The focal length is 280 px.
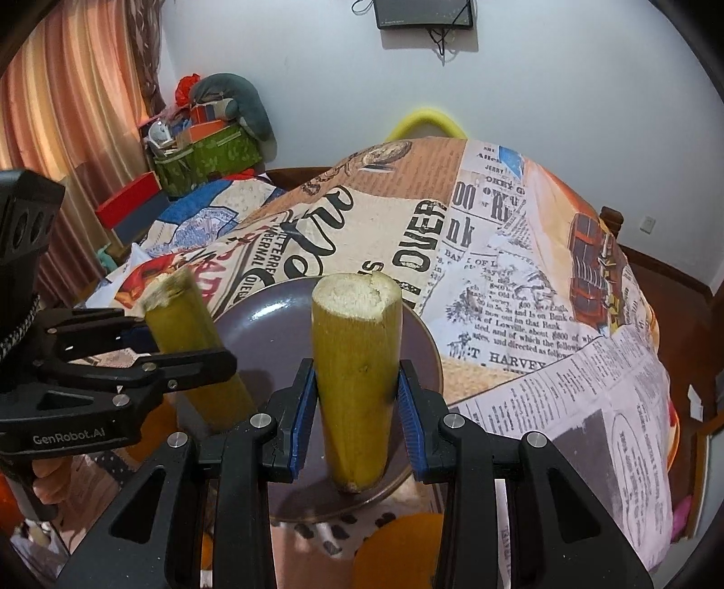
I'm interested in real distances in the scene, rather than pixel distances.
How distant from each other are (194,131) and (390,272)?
142.9 centimetres

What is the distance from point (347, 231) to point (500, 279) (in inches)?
7.53

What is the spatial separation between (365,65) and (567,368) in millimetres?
1370

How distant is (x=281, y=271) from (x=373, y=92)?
3.941 ft

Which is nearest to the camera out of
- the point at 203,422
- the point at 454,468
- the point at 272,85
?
the point at 454,468

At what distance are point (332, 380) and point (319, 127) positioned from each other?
1.52m

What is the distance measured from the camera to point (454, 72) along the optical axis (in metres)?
0.83

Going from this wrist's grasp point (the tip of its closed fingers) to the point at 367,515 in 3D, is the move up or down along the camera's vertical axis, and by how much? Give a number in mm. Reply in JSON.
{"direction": "down", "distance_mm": 86}

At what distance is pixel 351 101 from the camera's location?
1.11 metres

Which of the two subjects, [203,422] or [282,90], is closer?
[203,422]

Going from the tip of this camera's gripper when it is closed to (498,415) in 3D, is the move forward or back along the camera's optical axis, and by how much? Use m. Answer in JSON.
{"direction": "forward", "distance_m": 0.024}

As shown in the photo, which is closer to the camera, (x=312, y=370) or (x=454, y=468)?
(x=454, y=468)

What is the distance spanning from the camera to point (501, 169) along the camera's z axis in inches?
14.89

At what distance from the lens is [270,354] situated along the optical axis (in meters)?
0.21

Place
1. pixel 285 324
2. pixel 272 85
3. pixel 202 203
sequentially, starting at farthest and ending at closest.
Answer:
1. pixel 272 85
2. pixel 202 203
3. pixel 285 324

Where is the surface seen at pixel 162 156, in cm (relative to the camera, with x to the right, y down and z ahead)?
(-112.6, -84.7, 119.9)

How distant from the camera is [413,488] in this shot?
5.22 inches

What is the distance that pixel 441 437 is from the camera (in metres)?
0.07

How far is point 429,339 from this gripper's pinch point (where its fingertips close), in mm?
79

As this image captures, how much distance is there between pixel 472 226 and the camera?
12.90 inches

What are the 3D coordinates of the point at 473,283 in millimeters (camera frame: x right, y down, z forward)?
(118, -17, 258)

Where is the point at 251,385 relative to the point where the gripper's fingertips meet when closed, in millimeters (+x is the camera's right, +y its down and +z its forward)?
(-78, 28, 65)

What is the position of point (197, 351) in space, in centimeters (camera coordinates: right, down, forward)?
(-7.6, 2.5, 12.0)

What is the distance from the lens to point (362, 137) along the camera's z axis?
1.25 metres

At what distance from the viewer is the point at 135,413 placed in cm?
7.2

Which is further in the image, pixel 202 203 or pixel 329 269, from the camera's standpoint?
pixel 202 203

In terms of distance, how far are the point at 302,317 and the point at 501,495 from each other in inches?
7.74
